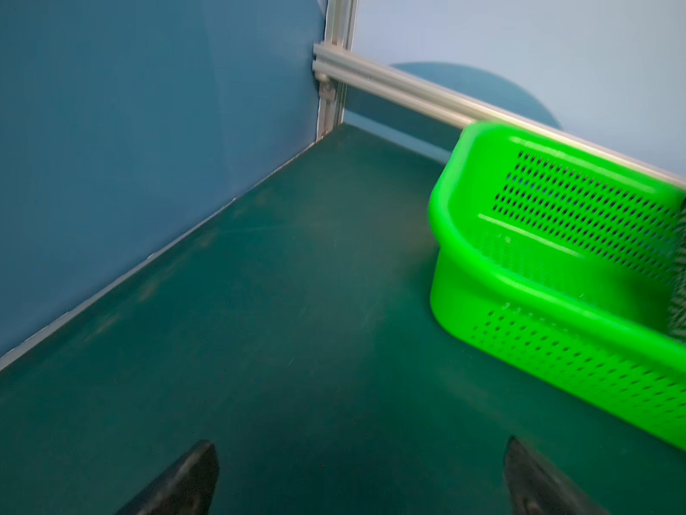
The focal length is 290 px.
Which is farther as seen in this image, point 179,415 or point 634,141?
point 634,141

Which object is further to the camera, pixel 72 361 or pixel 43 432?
pixel 72 361

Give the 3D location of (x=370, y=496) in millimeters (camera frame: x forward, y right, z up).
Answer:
(152, 16, -123)

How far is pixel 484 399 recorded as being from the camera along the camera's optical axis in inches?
7.73

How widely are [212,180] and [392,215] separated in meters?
0.196

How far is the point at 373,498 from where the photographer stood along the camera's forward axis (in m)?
0.151

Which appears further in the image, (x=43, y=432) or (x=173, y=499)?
(x=43, y=432)

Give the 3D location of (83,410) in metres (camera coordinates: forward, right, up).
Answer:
(0.163, -0.141, -0.078)

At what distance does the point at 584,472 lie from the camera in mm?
173

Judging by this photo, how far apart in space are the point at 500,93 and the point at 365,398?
16.10 inches

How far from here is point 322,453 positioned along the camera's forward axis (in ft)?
0.533

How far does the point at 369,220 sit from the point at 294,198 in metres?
0.082

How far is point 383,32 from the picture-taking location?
0.411 m

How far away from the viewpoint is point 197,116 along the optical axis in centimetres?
28.0

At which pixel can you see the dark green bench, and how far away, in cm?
[266,334], 20.6 cm

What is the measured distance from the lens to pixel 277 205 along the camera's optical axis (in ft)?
0.977

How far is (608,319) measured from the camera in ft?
0.485

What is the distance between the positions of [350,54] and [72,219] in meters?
0.361
